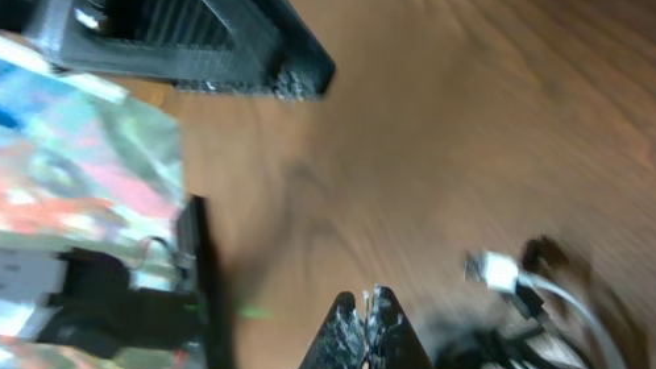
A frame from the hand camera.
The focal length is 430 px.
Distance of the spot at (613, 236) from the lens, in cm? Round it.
21 centimeters
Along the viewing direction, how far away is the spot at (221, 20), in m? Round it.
0.13 meters
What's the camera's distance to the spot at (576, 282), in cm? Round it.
21 centimeters
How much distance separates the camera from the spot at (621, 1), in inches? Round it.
9 inches
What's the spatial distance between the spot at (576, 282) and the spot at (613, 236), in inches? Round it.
1 inch
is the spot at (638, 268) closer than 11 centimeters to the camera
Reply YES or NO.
NO
